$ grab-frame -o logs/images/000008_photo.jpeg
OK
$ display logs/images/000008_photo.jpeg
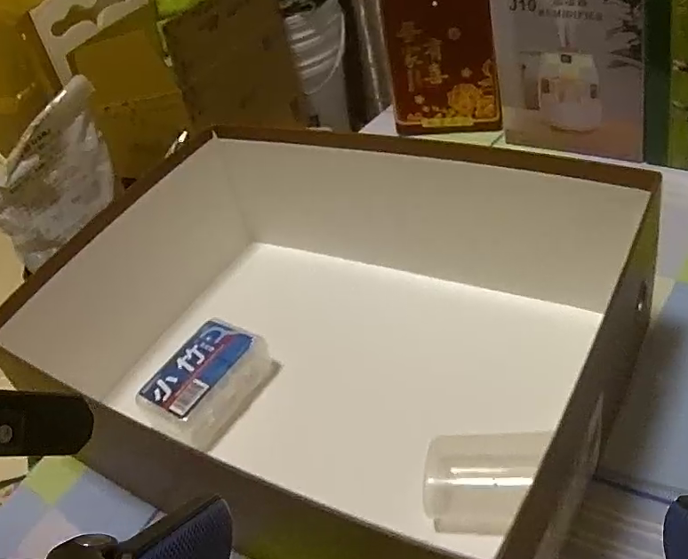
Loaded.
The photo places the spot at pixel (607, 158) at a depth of 562 mm.
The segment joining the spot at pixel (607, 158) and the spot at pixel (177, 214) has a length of 373 mm.
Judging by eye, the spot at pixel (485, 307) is 444 mm from the camera.
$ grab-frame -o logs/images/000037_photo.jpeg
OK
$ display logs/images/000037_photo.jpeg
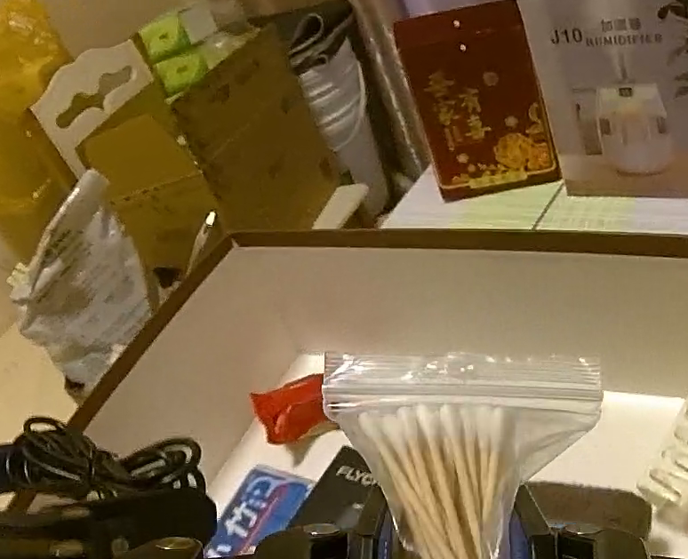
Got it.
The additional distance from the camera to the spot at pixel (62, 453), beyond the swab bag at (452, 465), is 70 mm.
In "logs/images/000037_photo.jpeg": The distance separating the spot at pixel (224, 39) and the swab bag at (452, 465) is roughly 1301 mm.
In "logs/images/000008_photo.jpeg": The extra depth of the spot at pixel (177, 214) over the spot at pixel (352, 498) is 137 mm.
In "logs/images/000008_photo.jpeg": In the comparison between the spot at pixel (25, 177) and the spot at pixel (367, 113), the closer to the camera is the spot at pixel (25, 177).
